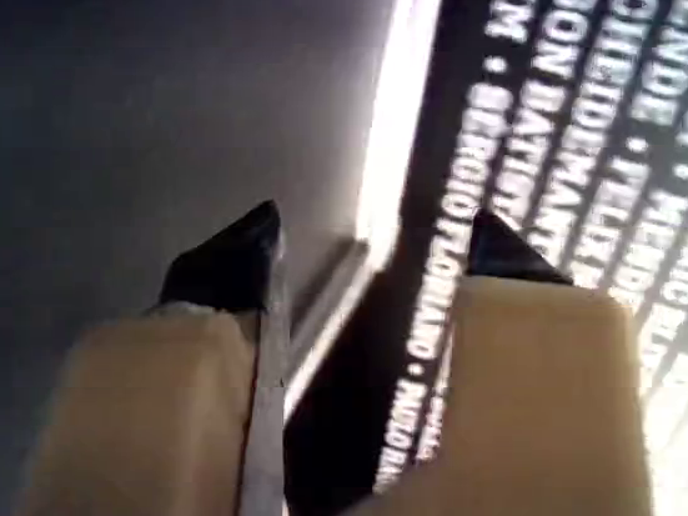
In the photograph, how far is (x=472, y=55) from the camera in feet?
1.836

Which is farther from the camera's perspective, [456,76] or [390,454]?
[390,454]

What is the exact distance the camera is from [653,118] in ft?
1.728

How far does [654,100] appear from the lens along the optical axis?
1.706ft

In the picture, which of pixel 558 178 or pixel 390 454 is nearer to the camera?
pixel 558 178

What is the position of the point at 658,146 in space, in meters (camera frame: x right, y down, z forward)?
(0.260, -0.092, 0.536)

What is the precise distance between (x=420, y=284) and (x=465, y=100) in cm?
20.7

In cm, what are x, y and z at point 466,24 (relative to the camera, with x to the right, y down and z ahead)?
(10.1, -19.3, 54.8)

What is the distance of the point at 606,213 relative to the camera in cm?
58.1

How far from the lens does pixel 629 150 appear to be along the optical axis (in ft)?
1.793

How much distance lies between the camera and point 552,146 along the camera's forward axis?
22.54 inches

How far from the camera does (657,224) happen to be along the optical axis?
0.566 m

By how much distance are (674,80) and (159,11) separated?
41.0 centimetres

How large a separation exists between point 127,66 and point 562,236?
0.453m

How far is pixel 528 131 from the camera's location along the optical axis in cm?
57.4

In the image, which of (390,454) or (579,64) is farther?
(390,454)

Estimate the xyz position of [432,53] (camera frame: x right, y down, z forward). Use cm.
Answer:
(7.6, -17.6, 56.9)

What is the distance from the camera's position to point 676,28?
1.606 feet

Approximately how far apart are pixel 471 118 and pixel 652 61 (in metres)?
0.153

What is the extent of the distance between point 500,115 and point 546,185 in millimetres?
77

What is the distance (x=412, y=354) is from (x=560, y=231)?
0.773 feet
